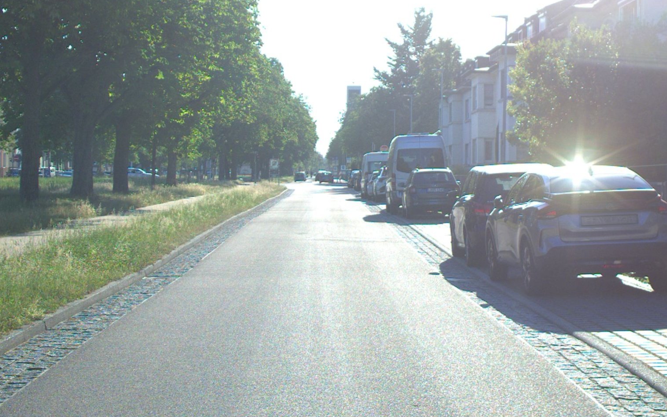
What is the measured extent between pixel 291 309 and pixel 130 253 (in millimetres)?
8596

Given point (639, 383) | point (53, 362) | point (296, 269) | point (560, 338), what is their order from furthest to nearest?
point (296, 269) > point (560, 338) > point (53, 362) > point (639, 383)

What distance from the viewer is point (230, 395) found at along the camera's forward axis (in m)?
10.2

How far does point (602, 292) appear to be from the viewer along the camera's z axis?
18755 millimetres

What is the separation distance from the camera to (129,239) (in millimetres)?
25740

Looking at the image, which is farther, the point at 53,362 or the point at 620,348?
the point at 620,348

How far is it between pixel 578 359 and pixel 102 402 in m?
4.17

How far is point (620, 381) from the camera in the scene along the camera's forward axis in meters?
11.1

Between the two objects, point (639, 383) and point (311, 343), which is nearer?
point (639, 383)

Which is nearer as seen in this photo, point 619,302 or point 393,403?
point 393,403

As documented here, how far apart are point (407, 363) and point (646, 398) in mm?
2152

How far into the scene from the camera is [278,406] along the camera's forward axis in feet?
31.8

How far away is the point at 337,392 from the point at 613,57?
28913 millimetres

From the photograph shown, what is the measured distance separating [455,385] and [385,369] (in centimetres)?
79

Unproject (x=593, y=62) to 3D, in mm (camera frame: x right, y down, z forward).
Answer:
(6526, -3645, 37885)

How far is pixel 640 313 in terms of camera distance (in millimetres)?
15968

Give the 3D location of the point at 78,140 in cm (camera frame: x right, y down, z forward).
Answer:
(-1132, -300, 6697)

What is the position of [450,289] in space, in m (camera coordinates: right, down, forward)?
(1.50, 1.04, 19.44)

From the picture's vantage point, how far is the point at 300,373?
437 inches

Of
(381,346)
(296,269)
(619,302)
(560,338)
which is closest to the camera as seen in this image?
(381,346)

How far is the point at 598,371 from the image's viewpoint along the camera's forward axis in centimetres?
1151

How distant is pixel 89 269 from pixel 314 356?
9.17m

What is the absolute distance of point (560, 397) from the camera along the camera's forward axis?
10260mm
